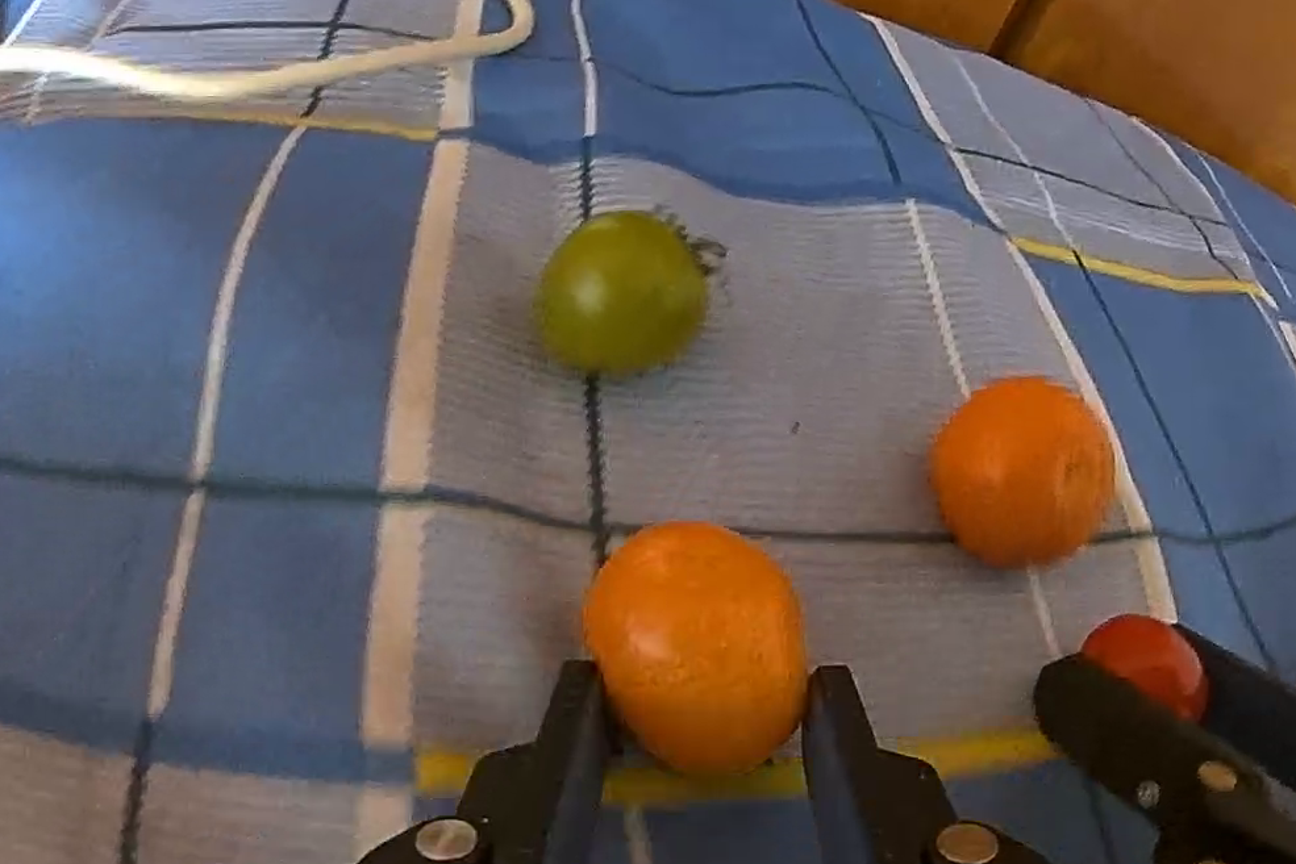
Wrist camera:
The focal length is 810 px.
Width-wise, the green tomato comes in at 0.033 m.
Of the blue checked bedspread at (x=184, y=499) and the green tomato, the more distant from the viewpoint is the green tomato.
The estimated width of the large orange at (x=690, y=617) is 0.029 m.
The Euclidean distance from the blue checked bedspread at (x=184, y=499) to the green tomato at (x=624, y=291) measures 0.090 m.
The large orange at (x=690, y=617) lies at roughly 0.104 m from the camera.
